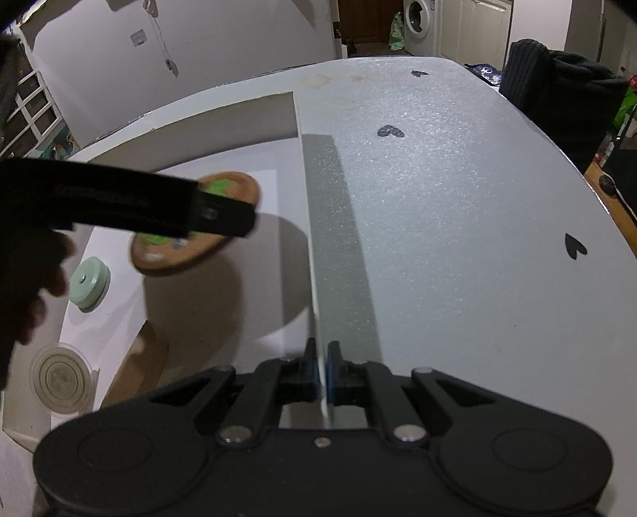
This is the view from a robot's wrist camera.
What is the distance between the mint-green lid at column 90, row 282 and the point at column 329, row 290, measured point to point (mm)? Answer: around 210 millimetres
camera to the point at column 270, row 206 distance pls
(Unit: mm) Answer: around 233 millimetres
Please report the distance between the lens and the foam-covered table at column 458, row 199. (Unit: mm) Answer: around 219 millimetres
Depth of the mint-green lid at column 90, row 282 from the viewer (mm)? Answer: around 200 millimetres
